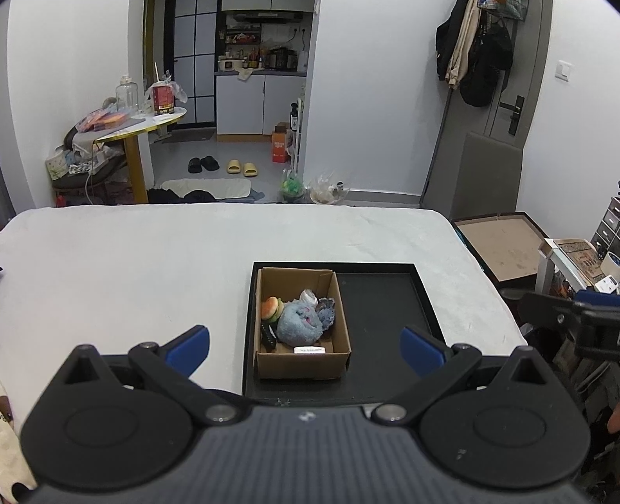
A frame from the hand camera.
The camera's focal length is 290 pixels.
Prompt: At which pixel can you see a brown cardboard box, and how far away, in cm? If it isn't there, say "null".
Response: 303,362, 43.9 centimeters

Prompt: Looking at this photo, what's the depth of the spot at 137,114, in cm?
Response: ~106.3 centimeters

